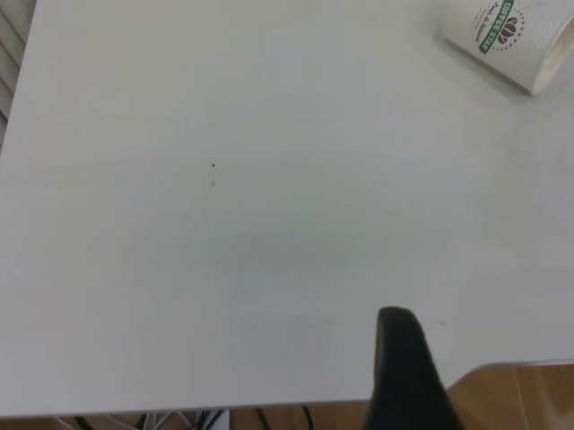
checking depth order, the spot at x=300, y=348 or the spot at x=112, y=123 nearer the camera?
Options: the spot at x=300, y=348 | the spot at x=112, y=123
-> the spot at x=300, y=348
Give me the depth of the spot at x=37, y=369.
Options: 48.8 centimeters | 106.6 centimeters
-> 48.8 centimeters
If you stretched a string from the spot at x=112, y=123 straight to the spot at x=123, y=250, how long would it be?
Options: 15.3 centimeters | 7.0 centimeters | 10.3 centimeters
-> 15.3 centimeters
What's the depth to the spot at x=123, y=250?
Options: 75.0 centimeters | 53.3 centimeters | 105.5 centimeters | 37.9 centimeters
-> 53.3 centimeters
camera to the spot at x=556, y=126 distance pls
Options: 57.3 centimeters | 28.9 centimeters | 14.5 centimeters | 7.3 centimeters
-> 57.3 centimeters
